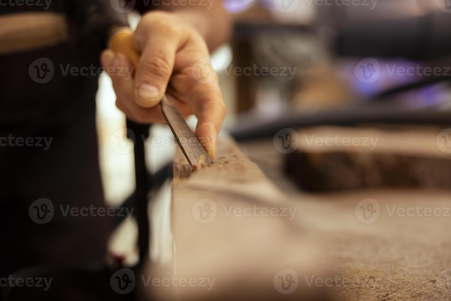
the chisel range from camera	14.3 in
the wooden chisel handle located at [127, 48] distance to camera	16.0 in
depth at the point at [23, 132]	23.7 in
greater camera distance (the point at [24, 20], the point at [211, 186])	the point at [24, 20]
